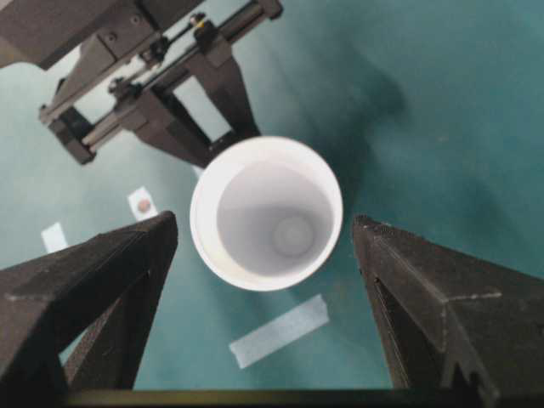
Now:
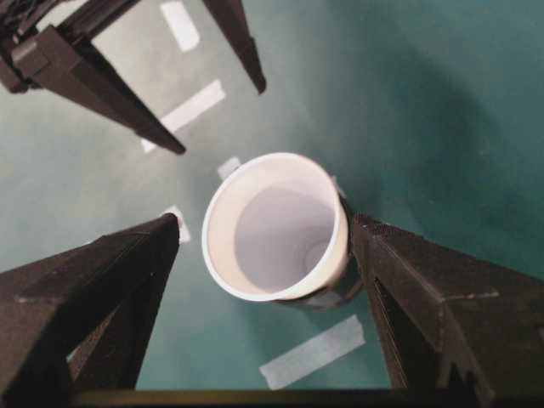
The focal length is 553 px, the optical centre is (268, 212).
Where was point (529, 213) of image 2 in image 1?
[483, 199]
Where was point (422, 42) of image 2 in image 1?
[386, 30]
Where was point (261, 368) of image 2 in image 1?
[230, 346]
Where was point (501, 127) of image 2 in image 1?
[459, 117]
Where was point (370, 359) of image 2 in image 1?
[334, 336]
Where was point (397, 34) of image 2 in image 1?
[362, 22]
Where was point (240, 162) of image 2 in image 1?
hidden
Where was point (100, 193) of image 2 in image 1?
[66, 174]
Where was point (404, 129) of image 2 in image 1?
[368, 116]
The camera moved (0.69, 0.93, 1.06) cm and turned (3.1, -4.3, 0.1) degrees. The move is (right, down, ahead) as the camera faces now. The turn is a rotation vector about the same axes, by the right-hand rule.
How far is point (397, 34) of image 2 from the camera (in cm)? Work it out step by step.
Same point in image 1: (362, 22)
Lens distortion: small
Corrected for the turn = (362, 22) rotated by (-3.1, 4.3, -0.1) degrees = (403, 52)
Disparity in y = 52 − 34 = 18 px
Pixels from centre = 52 − 212 = -160 px
Depth = (focal length × move down − pixels from centre × move ahead) ÷ disparity = (553 × 0.93 − (-160) × 1.06) ÷ 18 = (514.29 − (-169.6)) ÷ 18 = 683.89 ÷ 18 = 38.0 cm
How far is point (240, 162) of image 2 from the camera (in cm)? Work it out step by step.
Same point in image 1: hidden, so can't triangulate
Depth by eye ≈ 40.6 cm
